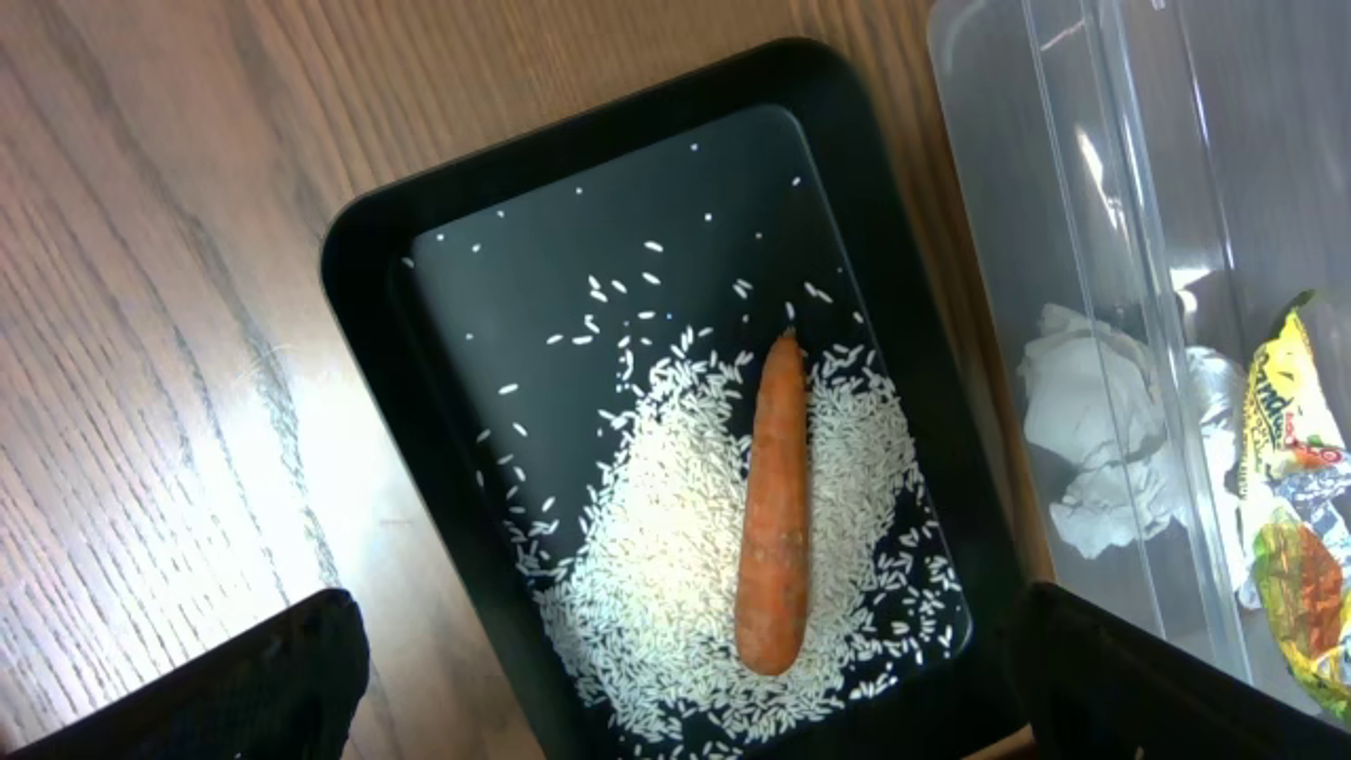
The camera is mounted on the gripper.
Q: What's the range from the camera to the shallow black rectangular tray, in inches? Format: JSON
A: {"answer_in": 11.4}
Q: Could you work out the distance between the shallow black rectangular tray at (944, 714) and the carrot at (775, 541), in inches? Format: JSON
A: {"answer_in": 4.6}
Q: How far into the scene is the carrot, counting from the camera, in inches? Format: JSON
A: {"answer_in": 10.1}
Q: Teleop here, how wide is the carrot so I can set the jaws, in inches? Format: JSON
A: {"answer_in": 0.9}
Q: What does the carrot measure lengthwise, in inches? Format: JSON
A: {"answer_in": 5.2}
